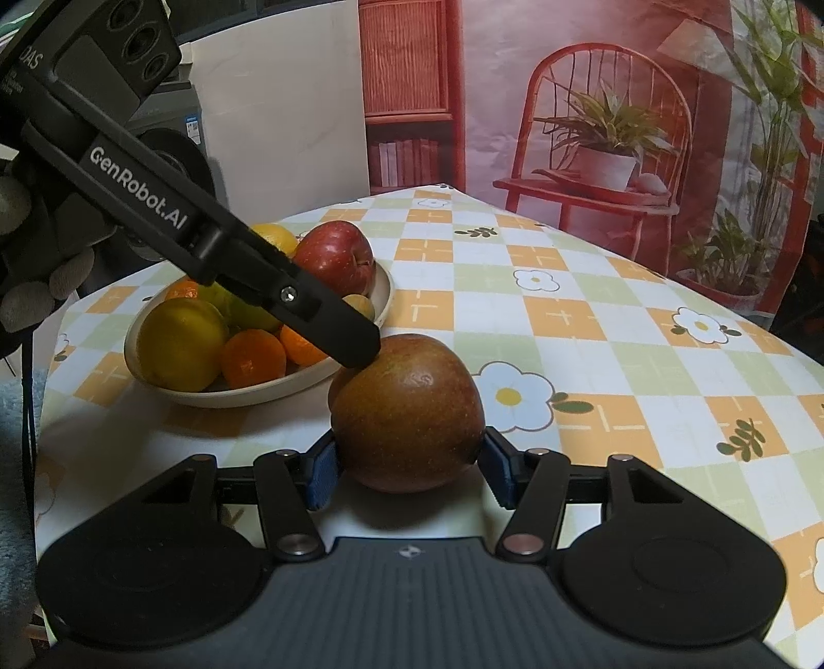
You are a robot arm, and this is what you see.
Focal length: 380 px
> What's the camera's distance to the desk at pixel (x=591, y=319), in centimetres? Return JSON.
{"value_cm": 26.1}
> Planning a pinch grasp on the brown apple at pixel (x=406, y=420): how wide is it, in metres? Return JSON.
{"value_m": 0.049}
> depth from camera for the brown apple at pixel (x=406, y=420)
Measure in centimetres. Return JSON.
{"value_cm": 11.1}
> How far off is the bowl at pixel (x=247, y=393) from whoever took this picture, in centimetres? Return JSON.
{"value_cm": 17.0}
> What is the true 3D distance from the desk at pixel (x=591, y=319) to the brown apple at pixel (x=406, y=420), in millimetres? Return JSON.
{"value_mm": 206}
